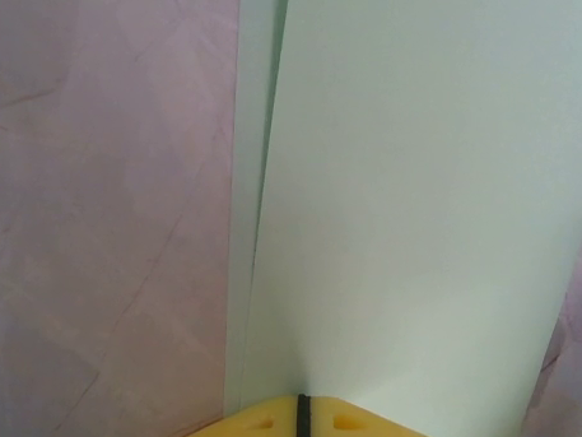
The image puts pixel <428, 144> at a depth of 3.5 inches.
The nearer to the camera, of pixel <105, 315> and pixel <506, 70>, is pixel <105, 315>.
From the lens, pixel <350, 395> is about 3.9 inches away.
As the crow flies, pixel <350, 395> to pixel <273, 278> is 1.4 inches.
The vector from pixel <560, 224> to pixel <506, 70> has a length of 2.0 inches.
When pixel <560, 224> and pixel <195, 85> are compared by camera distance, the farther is pixel <560, 224>.
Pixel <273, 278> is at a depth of 3.2 inches.
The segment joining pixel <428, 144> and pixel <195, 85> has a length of 1.8 inches.
